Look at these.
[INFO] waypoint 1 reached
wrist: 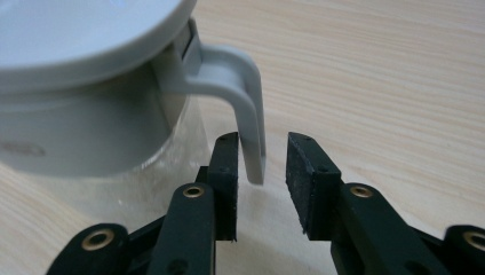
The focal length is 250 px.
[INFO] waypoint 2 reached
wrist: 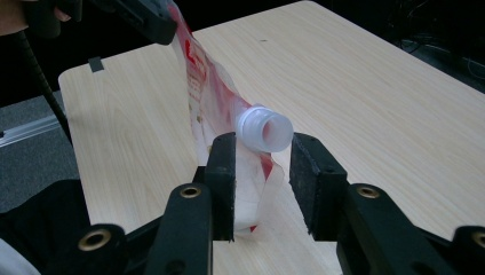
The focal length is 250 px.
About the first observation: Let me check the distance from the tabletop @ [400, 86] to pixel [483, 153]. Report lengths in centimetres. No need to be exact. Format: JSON {"value_cm": 8}
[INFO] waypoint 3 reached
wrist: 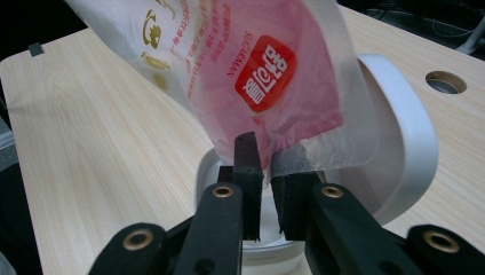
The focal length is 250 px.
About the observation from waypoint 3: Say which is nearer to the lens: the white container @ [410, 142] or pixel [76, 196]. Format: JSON {"value": "white container @ [410, 142]"}
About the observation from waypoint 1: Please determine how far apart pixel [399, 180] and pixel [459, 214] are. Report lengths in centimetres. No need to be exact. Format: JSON {"value_cm": 3}
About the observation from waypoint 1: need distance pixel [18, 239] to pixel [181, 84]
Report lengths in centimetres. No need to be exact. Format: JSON {"value_cm": 14}
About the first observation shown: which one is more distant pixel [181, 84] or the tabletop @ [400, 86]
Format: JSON {"value": "tabletop @ [400, 86]"}
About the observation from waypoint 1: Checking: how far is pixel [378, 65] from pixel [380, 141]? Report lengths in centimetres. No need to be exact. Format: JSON {"value_cm": 9}
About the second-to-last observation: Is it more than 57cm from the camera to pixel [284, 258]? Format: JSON {"value": false}
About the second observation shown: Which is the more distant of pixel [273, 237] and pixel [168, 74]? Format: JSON {"value": "pixel [168, 74]"}
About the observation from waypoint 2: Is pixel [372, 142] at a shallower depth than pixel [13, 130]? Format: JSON {"value": true}
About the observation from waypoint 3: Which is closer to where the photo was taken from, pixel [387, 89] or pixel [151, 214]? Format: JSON {"value": "pixel [387, 89]"}
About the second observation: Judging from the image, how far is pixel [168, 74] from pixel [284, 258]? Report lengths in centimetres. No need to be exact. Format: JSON {"value_cm": 35}
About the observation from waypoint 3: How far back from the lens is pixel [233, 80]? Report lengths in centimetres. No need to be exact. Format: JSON {"value_cm": 10}
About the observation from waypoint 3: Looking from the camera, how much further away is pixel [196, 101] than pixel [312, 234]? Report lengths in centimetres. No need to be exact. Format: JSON {"value_cm": 5}
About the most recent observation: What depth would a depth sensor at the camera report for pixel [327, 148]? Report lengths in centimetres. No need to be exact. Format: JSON {"value_cm": 8}
